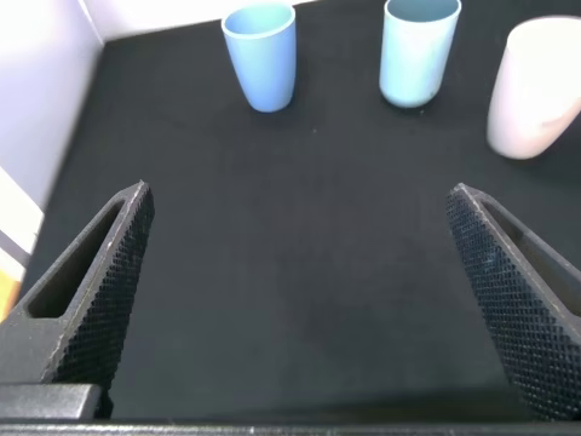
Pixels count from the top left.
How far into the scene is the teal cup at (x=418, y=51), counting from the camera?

Depth: 38.8 centimetres.

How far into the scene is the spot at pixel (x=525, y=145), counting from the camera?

Depth: 37.1 centimetres.

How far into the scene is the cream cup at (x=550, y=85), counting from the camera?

Depth: 32.4 centimetres.

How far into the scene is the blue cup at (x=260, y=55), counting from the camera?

Depth: 40.1 centimetres.

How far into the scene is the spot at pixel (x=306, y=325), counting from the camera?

Depth: 30.4 centimetres.

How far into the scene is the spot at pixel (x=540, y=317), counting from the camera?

Depth: 8.4 centimetres.

